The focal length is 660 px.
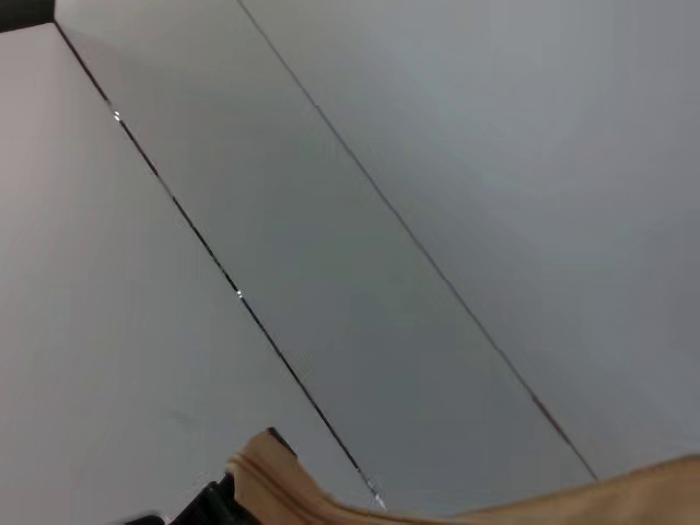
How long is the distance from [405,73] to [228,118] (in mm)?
311

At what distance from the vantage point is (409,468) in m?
0.849

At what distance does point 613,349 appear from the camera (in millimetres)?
569

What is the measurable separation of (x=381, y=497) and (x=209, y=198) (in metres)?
0.488

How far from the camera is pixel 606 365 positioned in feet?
1.899

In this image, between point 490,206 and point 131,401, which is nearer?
point 490,206

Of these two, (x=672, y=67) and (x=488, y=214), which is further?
(x=488, y=214)

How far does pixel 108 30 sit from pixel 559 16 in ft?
2.398

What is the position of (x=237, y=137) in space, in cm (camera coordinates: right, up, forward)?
(-15.5, 16.4, 85.9)

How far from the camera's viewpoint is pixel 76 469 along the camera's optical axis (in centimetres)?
83.2

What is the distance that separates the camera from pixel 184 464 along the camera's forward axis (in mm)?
879

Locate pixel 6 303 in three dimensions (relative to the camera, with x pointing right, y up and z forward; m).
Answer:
(-0.467, -0.052, 0.888)

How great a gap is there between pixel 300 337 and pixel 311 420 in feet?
0.426

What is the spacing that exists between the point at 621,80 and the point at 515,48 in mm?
92

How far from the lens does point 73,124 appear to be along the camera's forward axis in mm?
1028

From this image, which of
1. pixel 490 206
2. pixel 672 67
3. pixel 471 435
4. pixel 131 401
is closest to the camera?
pixel 672 67

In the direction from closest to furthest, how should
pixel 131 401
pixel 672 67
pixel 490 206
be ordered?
pixel 672 67 → pixel 490 206 → pixel 131 401

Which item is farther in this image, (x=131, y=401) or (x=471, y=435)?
(x=131, y=401)

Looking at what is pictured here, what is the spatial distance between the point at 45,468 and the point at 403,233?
53.0 centimetres

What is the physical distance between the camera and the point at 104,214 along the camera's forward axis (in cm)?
98.5

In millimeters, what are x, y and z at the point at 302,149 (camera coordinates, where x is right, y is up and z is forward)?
(-64, 134, 773)

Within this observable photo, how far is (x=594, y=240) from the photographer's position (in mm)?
548

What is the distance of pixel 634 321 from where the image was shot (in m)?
0.545
